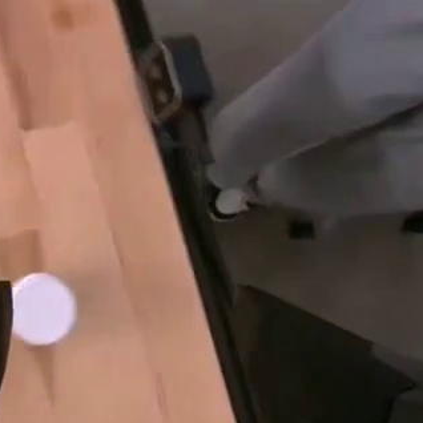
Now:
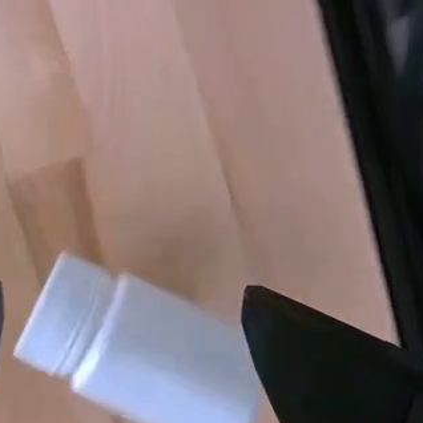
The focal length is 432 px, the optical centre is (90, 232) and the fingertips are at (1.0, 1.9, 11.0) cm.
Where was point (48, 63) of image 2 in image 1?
[23, 177]
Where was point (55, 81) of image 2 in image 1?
[26, 187]
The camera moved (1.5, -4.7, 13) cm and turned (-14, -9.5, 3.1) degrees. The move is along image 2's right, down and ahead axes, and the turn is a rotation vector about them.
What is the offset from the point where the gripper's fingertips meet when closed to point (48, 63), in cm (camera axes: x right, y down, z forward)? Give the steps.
Match in image 1: (23, 177)
Lens distortion: small
Corrected for the turn = (23, 177) rotated by (14, 9.5, -3.1) degrees = (88, 67)
Shift in x = 88 − 48 = 40 px
Pixels from centre = 88 − 90 = -2 px
Depth = (focal length × move right − pixels from centre × move ahead) ÷ shift = (432 × 1.5 − (-2) × 13) ÷ 40 = (648 − (-26)) ÷ 40 = 674 ÷ 40 = 16.9 cm
Right of the camera = (x − centre x) × depth ÷ focal length = (48 − 90) × 16.9 ÷ 432 = -1.6 cm
Down from the camera = (y − centre y) × depth ÷ focal length = (63 − 232) × 16.9 ÷ 432 = -6.6 cm
Offset = (right, down, depth) − fingertips = (-1.6, -6.6, 16.9) − (1.0, 1.9, 11.0) = (-2.6, -8.5, 5.9) cm
Would closing now pinch that exact spot? no
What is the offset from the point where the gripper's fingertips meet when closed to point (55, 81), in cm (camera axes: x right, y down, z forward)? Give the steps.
Match in image 1: (26, 187)
Lens distortion: small
Corrected for the turn = (26, 187) rotated by (14, 9.5, -3.1) degrees = (91, 78)
Shift in x = 91 − 55 = 36 px
Pixels from centre = 91 − 90 = 1 px
Depth = (focal length × move right − pixels from centre × move ahead) ÷ shift = (432 × 1.5 − 1 × 13) ÷ 36 = (648 − 13) ÷ 36 = 635 ÷ 36 = 17.6 cm
Right of the camera = (x − centre x) × depth ÷ focal length = (55 − 90) × 17.6 ÷ 432 = -1.4 cm
Down from the camera = (y − centre y) × depth ÷ focal length = (81 − 232) × 17.6 ÷ 432 = -6.2 cm
Offset = (right, down, depth) − fingertips = (-1.4, -6.2, 17.6) − (1.0, 1.9, 11.0) = (-2.4, -8.1, 6.6) cm
Would closing now pinch that exact spot? no
